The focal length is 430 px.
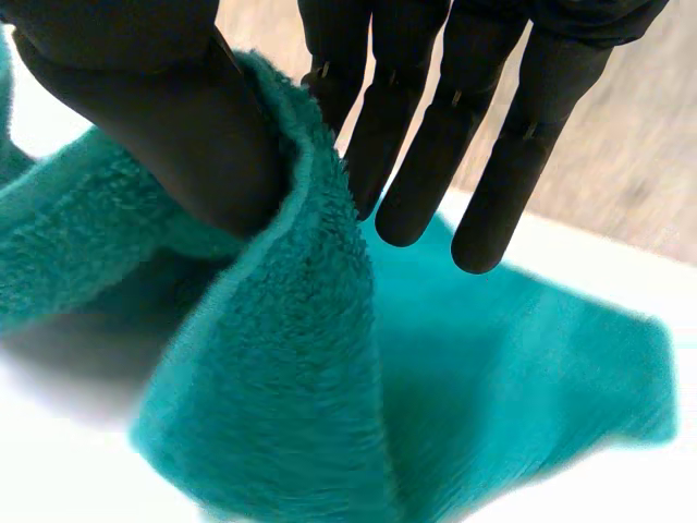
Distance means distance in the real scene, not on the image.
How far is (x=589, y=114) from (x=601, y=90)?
0.094ft

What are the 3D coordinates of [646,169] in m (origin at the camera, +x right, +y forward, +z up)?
(0.363, 0.511, 0.106)

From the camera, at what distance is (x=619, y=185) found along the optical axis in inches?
20.89

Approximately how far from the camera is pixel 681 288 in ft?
1.534

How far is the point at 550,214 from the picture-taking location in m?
0.587

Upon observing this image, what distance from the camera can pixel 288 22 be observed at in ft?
2.221

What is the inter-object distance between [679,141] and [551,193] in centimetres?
14.5

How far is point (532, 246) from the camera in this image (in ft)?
1.641

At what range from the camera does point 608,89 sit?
50.1 cm

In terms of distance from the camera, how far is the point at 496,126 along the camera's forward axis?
577 millimetres

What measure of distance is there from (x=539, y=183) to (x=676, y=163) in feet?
0.490

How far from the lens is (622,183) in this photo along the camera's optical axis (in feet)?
1.733

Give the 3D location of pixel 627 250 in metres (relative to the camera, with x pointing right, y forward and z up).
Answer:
(0.358, 0.538, 0.010)

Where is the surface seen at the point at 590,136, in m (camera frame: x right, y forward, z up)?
(0.305, 0.527, 0.150)

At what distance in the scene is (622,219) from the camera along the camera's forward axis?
0.542 meters
